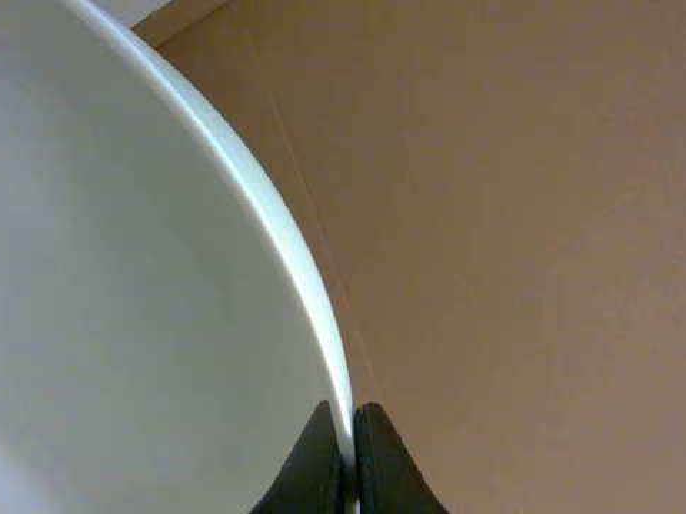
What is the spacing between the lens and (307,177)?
40.3 cm

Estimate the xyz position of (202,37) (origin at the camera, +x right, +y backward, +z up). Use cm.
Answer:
(-12.4, -40.8, 19.4)

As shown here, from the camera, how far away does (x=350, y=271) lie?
1.330 feet

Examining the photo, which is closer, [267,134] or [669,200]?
[669,200]

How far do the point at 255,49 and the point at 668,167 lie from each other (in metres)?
0.34

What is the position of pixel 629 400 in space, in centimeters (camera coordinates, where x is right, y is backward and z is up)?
(22.6, -36.0, -11.3)

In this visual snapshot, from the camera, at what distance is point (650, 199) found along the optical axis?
33.5cm

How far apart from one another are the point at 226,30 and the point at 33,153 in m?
0.33

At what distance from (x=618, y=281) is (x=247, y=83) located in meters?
0.34

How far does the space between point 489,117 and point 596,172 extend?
8.9cm

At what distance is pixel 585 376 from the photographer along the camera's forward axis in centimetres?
36.6

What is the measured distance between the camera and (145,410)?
14.5 centimetres

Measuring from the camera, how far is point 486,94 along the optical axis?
0.35 meters

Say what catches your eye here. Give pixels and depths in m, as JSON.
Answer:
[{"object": "cream plate", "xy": [66, 259], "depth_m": 0.134}]

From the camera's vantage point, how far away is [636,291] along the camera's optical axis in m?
0.35

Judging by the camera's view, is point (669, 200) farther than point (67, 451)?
Yes

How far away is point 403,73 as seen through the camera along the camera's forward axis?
36.7cm

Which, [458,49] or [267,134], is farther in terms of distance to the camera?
[267,134]
